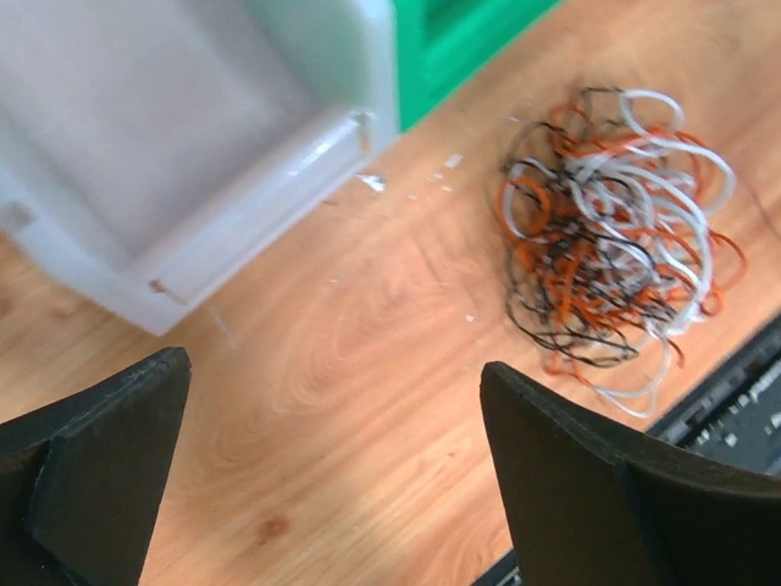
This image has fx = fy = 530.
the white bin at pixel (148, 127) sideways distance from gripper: 0.075 metres to the left
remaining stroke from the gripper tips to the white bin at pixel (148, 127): 0.100 metres
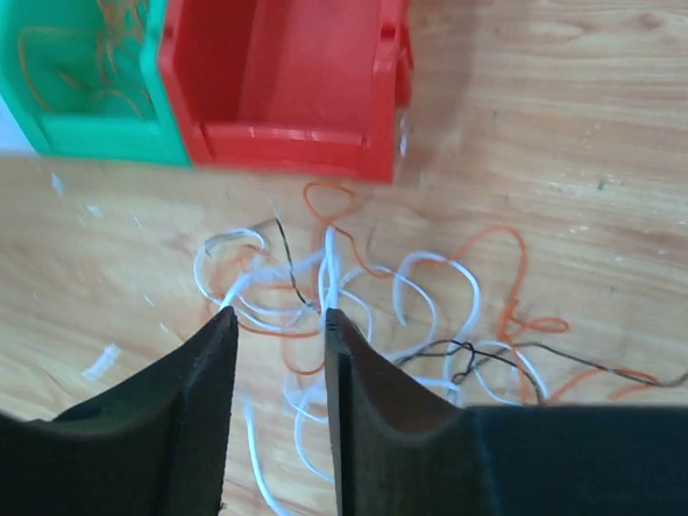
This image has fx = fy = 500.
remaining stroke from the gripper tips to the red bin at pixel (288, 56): 0.220 metres
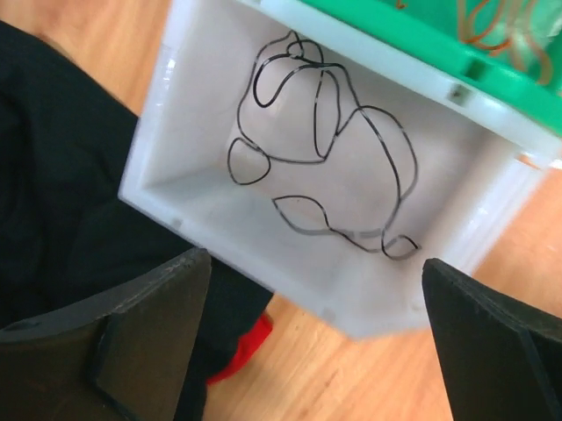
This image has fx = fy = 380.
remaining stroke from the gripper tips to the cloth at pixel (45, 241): 0.090 metres
